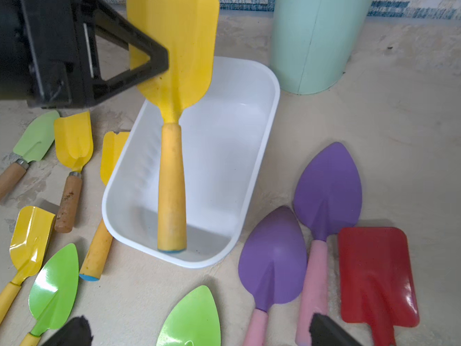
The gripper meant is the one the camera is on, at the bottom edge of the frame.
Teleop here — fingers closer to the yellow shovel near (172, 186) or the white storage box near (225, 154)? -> the yellow shovel
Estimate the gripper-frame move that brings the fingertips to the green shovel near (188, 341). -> left: 1.0 cm / down: 16.6 cm / forward: 10.7 cm
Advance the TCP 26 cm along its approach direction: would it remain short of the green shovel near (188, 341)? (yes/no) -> no
